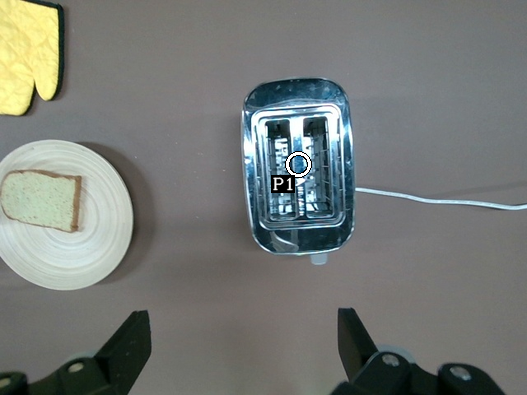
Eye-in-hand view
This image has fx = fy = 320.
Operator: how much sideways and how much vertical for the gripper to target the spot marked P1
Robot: Right by 0.060 m, up by 0.074 m
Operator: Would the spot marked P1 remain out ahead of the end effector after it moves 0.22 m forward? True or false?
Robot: True
